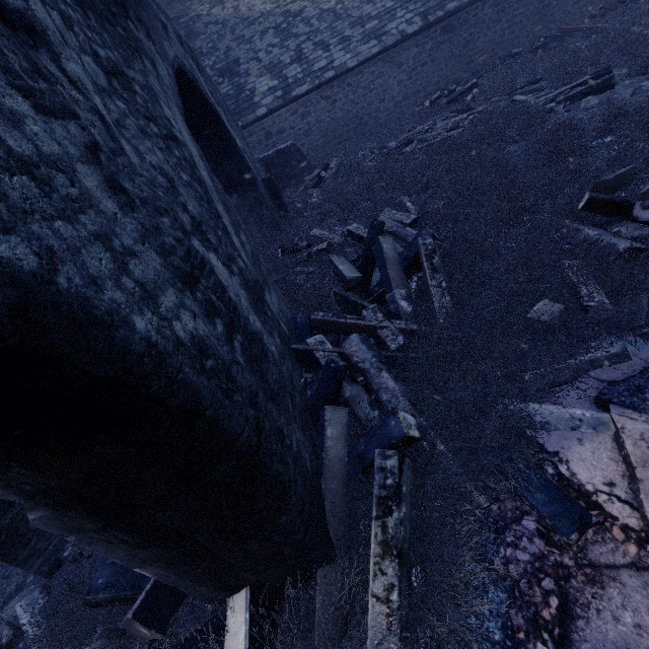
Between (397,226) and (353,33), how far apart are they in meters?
13.1

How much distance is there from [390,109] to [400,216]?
11472 mm

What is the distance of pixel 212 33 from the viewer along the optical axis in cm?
1417

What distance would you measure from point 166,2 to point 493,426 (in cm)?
2183

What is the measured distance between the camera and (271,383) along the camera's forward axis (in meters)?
2.24

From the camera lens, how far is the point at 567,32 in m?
12.1

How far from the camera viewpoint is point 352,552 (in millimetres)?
2047

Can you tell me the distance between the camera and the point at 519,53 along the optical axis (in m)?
13.0

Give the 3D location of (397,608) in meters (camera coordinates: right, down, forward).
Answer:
(0.37, 1.46, 1.66)

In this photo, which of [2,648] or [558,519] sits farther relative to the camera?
[2,648]

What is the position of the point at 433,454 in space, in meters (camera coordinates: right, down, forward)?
(0.77, 0.93, 2.31)

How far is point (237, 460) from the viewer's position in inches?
57.0

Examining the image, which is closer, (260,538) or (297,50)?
(260,538)

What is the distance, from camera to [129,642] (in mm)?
2055

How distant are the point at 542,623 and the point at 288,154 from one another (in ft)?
42.3

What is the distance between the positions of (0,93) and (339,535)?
2.58 meters

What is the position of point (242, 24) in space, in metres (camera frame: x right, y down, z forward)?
(-3.53, -12.96, 14.03)

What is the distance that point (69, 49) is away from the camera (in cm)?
169

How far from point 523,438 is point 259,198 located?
7486mm

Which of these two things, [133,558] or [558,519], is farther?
[558,519]

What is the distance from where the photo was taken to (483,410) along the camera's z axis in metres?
2.49

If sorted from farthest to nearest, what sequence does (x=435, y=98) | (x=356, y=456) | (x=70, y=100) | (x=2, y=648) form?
(x=435, y=98), (x=2, y=648), (x=356, y=456), (x=70, y=100)

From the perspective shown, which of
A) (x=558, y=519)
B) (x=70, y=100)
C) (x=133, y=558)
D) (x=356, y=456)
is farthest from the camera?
(x=356, y=456)
